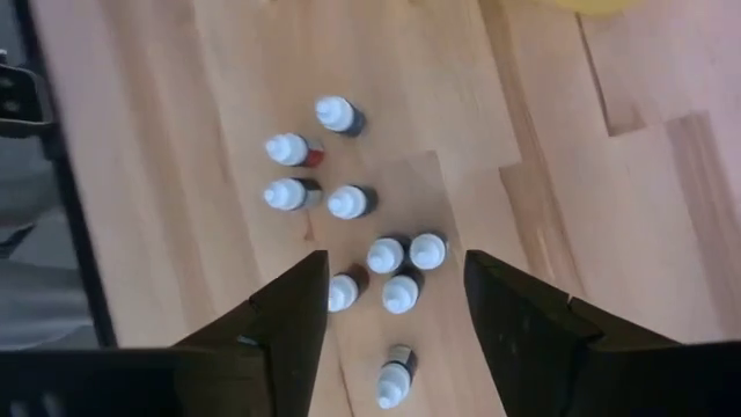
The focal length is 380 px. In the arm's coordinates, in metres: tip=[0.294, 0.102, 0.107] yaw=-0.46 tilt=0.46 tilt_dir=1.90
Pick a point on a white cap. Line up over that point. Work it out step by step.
White cap: at (428, 250)
Going straight down, the gripper lands at: (452, 230)
Gap right in the picture: about -0.007 m
Gap up in the picture: about -0.006 m
Picture right, in the arm's axes = (cos(yaw), sin(yaw)) = (cos(-0.46), sin(-0.46)) = (0.896, -0.444)
Picture up, in the arm's axes = (-sin(yaw), cos(yaw)) = (0.444, 0.896)
Move = gap right * picture right + gap up * picture up = -0.007 * (0.896, -0.444) + (-0.006) * (0.444, 0.896) = (-0.009, -0.002) m
Goal = tip + move = (0.294, 0.102) + (-0.009, -0.002) = (0.285, 0.100) m
Distance to move = sqrt((-0.009)^2 + (-0.002)^2) = 0.009 m
Lined up already (within 0.02 m)? 0.009 < 0.02, so yes
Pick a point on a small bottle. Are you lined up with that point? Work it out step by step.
Small bottle: at (292, 195)
Going straight down, the gripper lands at: (452, 230)
Gap right in the picture: about -0.081 m
Gap up in the picture: about 0.020 m
Picture right, in the arm's axes = (cos(yaw), sin(yaw)) = (cos(-0.46), sin(-0.46)) = (0.896, -0.444)
Picture up, in the arm's axes = (-sin(yaw), cos(yaw)) = (0.444, 0.896)
Move = gap right * picture right + gap up * picture up = -0.081 * (0.896, -0.444) + 0.020 * (0.444, 0.896) = (-0.064, 0.054) m
Goal = tip + move = (0.294, 0.102) + (-0.064, 0.054) = (0.230, 0.156) m
Distance to move = sqrt((-0.064)^2 + 0.054^2) = 0.084 m
Lined up (within 0.02 m)? 0.084 >= 0.02, so no
